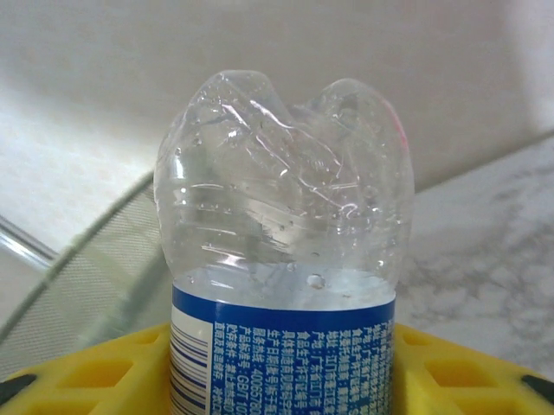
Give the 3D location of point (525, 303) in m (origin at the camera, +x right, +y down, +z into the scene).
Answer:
(0.227, 0.086, 0.308)

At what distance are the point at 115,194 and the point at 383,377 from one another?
63.4 centimetres

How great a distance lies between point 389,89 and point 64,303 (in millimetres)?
434

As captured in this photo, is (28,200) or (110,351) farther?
(28,200)

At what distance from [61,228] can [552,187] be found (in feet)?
2.727

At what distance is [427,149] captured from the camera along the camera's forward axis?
1.531 ft

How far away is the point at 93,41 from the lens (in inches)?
16.87

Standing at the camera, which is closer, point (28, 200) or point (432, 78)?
point (432, 78)

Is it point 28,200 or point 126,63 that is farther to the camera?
point 28,200

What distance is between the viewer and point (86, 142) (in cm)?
54.1

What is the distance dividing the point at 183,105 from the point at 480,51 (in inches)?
14.66

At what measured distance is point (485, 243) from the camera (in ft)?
1.228

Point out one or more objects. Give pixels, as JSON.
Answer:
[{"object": "clear bottle", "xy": [286, 217]}]

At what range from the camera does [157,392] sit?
0.223 ft

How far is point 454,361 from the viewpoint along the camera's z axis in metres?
0.070

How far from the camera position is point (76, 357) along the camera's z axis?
0.070 metres

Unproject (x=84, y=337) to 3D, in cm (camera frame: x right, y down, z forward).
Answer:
(-18.8, 12.5, 33.0)

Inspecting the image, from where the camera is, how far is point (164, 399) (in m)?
0.071
